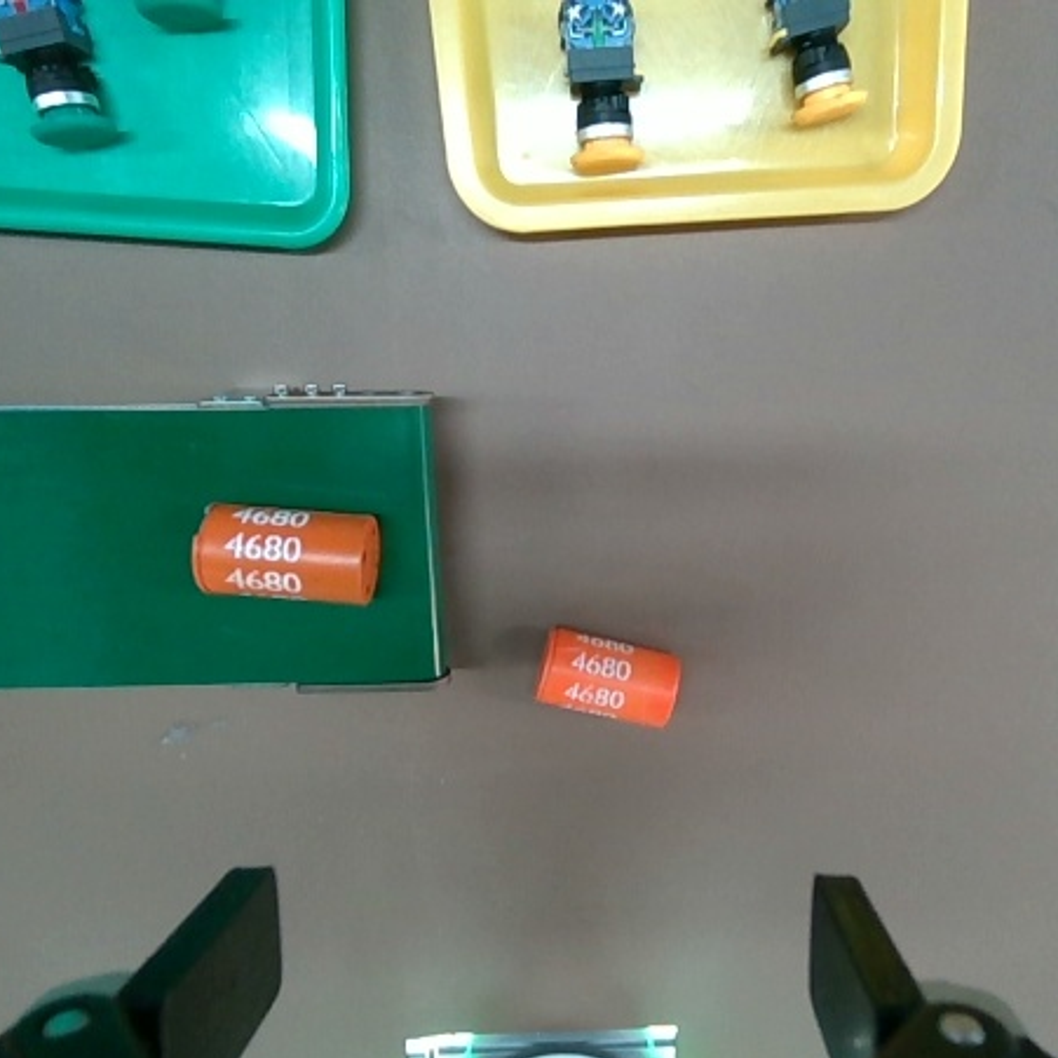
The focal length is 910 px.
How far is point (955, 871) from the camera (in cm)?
63.7
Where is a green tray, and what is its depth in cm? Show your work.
Location: (26, 533)
Endpoints: (150, 408), (152, 682)
Size in the image = sqrt((152 - 150)^2 + (682 - 408)^2) = 274 px
Physical size: about 14.7 cm
Distance from the camera = focal length * physical size / size in the image = 910 * 14.7 / 274 = 48.8 cm
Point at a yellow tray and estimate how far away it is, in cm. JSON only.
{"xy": [730, 158], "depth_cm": 48.8}
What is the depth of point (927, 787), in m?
0.614
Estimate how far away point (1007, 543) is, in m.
0.564
